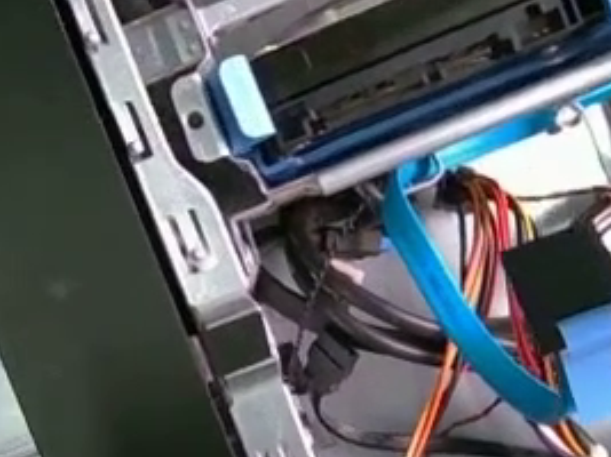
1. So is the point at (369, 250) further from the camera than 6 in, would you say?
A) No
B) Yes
B
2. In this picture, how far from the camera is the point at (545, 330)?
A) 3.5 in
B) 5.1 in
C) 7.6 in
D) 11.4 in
B
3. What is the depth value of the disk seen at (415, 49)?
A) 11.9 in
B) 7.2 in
B
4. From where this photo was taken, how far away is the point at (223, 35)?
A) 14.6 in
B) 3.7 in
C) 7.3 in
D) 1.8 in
C
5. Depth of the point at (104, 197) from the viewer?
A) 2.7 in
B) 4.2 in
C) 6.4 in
C
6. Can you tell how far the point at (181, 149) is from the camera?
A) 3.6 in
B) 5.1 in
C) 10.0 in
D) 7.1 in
D
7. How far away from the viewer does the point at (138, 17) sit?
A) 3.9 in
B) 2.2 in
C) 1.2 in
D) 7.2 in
D
